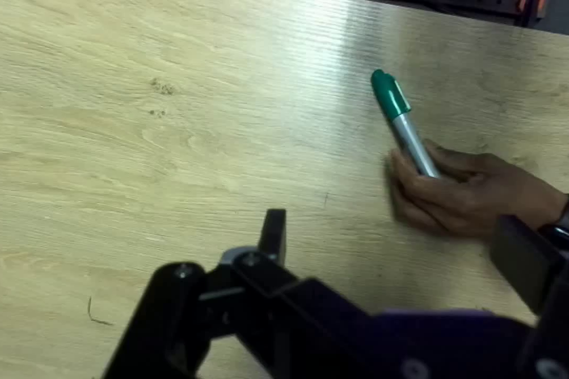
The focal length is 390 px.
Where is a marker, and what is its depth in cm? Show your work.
Location: (393, 103)
Endpoints: (376, 70), (432, 176)
Span in the image = sqrt((432 - 376)^2 + (176 - 70)^2) = 120 px
True span: about 12.0 cm
Depth = focal length * true span / span in the image = 390 * 12.0 / 120 = 39.0 cm
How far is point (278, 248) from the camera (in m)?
0.132
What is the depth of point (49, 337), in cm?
45.1
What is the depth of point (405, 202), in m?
0.387
